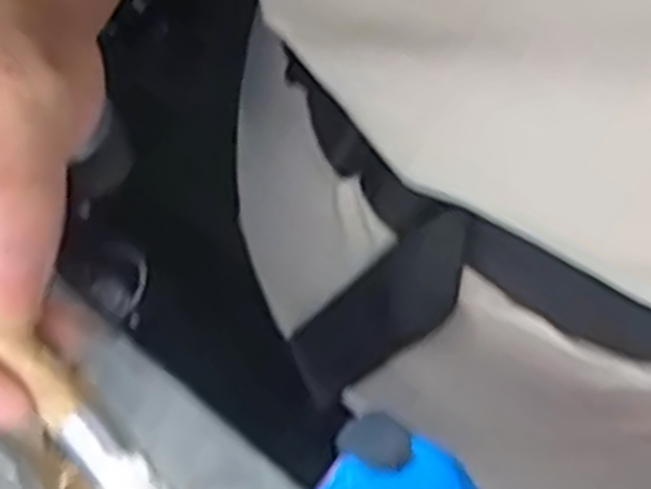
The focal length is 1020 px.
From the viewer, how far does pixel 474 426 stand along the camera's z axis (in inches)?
15.56

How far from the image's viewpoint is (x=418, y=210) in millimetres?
325

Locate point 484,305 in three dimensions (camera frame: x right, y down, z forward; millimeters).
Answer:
(51, 19, 331)

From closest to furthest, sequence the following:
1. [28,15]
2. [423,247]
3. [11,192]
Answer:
1. [11,192]
2. [28,15]
3. [423,247]

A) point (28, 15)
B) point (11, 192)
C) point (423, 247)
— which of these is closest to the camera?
point (11, 192)

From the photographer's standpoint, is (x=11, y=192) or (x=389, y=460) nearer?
(x=11, y=192)

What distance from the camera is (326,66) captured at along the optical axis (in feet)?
1.02

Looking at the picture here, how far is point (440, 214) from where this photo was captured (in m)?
0.32

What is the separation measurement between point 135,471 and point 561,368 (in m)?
0.16

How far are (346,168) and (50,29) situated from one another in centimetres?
11.5

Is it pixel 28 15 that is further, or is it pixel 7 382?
pixel 28 15

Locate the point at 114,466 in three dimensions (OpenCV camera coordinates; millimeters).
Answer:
(-50, 52, 244)

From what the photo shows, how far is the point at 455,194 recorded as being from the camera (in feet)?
0.98

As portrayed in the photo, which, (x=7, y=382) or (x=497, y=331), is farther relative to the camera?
(x=497, y=331)

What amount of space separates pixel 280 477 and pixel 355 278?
31.7cm

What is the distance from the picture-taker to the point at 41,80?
0.803ft

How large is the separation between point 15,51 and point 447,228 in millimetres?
141

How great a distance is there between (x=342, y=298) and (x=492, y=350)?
61mm

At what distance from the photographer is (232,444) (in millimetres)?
666

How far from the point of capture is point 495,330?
337 mm

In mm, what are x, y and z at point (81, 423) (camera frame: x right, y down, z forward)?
(-58, 42, 243)

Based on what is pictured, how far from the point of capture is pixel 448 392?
0.38 m
